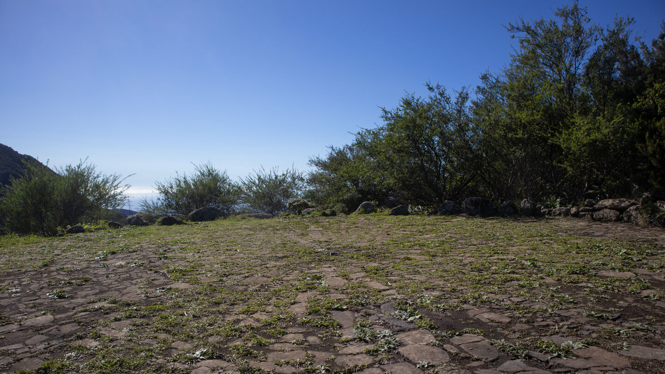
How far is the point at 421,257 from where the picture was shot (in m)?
5.39

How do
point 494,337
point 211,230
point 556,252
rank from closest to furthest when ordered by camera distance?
point 494,337 → point 556,252 → point 211,230

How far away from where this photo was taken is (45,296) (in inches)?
151

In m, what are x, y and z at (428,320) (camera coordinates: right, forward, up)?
(0.84, 2.96, -1.18)

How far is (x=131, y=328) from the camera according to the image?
291 cm

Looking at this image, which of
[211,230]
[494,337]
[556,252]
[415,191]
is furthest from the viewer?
[415,191]

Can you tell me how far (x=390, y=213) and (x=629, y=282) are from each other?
907 centimetres

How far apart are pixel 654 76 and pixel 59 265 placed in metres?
15.9

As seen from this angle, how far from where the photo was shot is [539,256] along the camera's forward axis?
5.04m

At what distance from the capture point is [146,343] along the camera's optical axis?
2.65m

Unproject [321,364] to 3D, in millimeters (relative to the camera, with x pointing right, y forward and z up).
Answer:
(-79, 2338, -1235)

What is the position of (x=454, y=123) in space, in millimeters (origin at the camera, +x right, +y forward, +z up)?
(4461, 12305, 2319)

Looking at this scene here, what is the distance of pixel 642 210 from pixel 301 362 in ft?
28.6

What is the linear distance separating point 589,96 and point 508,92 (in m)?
2.33

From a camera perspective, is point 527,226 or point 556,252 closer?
point 556,252

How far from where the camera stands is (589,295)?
11.1 ft

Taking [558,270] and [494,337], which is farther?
[558,270]

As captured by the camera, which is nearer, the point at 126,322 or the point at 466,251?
the point at 126,322

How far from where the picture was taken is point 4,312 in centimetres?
335

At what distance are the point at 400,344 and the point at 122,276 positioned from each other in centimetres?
403

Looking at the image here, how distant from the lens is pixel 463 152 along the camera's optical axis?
12211 millimetres

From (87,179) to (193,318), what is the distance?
1501 centimetres

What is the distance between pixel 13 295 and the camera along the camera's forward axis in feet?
12.7
